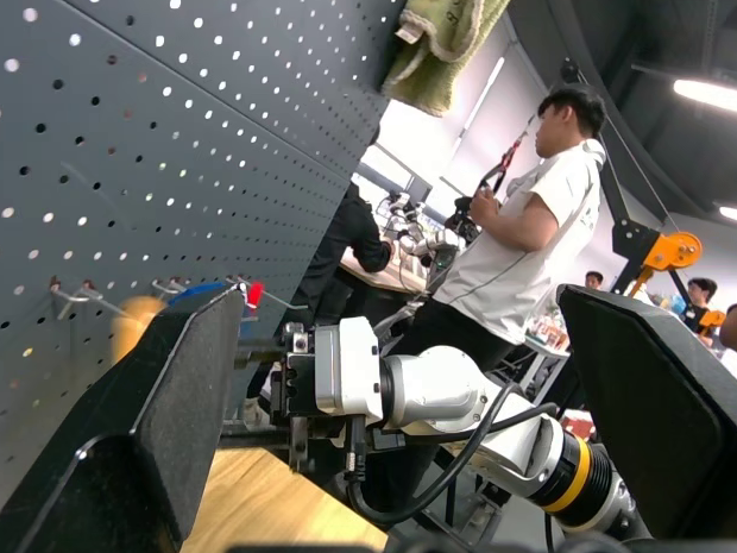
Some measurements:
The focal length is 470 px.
1. What is the Euclidean distance between the spot at pixel (183, 137) and the spot at pixel (208, 409), in cm? Answer in a sentence.
The spot at pixel (183, 137) and the spot at pixel (208, 409) are 31.5 centimeters apart.
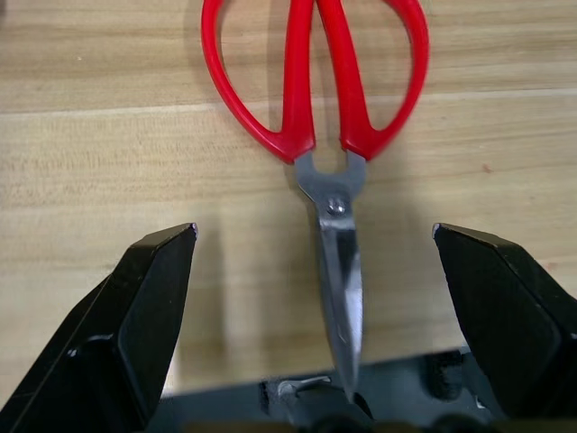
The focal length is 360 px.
2. What is the Euclidean distance between the spot at pixel (201, 120) and the spot at pixel (13, 61), in cm? Answer in a sentence.
The spot at pixel (201, 120) and the spot at pixel (13, 61) are 7.6 centimeters apart.
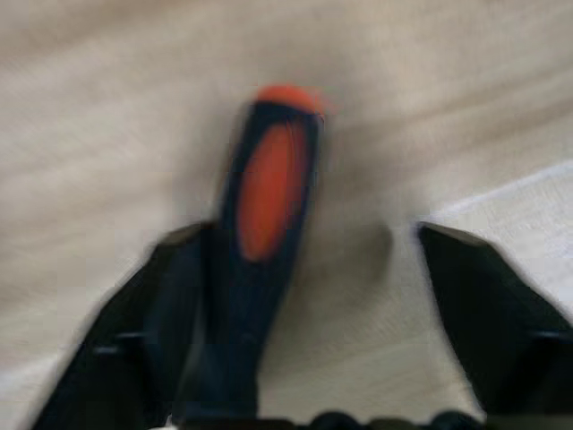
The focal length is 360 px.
3. What is the Euclidean distance between the spot at pixel (354, 124) and the spot at pixel (285, 111), in cm? Answer in a sentence.
The spot at pixel (354, 124) and the spot at pixel (285, 111) are 2.8 centimeters apart.
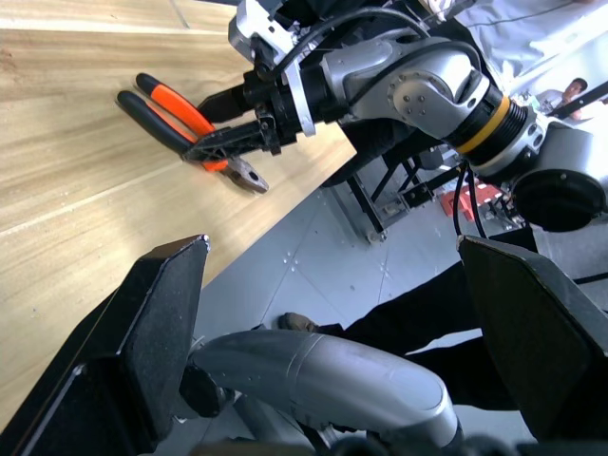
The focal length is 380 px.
4. What is the Euclidean distance between the spot at pixel (147, 40) and the spot at pixel (440, 285), in cm? Answer in a sentence.
The spot at pixel (147, 40) and the spot at pixel (440, 285) are 73.6 centimeters apart.
